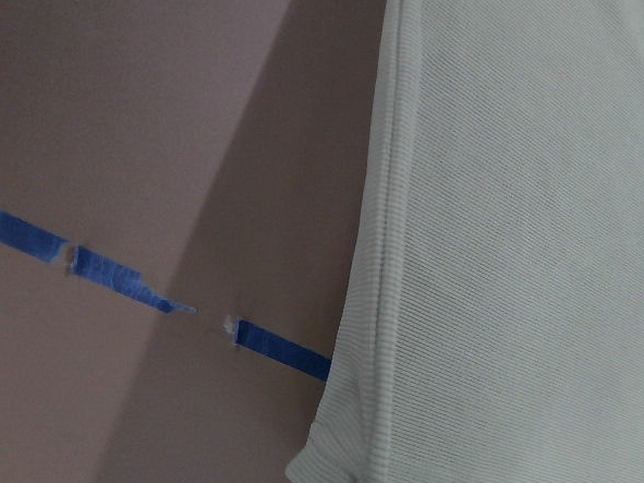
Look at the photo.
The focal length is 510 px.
[INFO] deeper object, pixel 263,148 vs pixel 374,467: Pixel 263,148
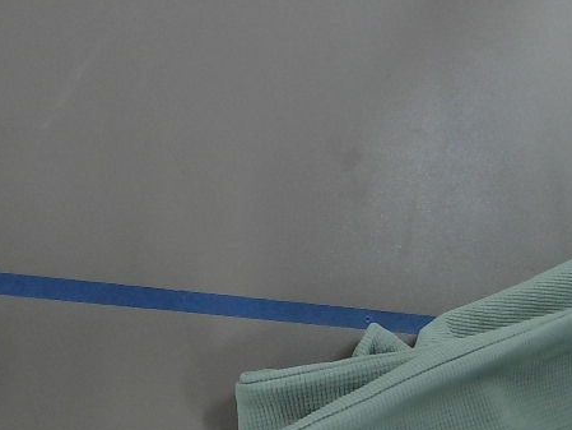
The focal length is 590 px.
[INFO] deeper object, pixel 8,7 vs pixel 61,412: Pixel 8,7
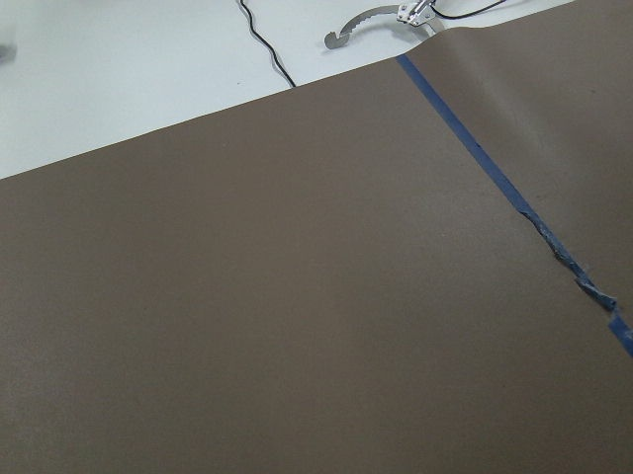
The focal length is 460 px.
[INFO] deeper object, pixel 211,44 vs pixel 401,60: Pixel 211,44
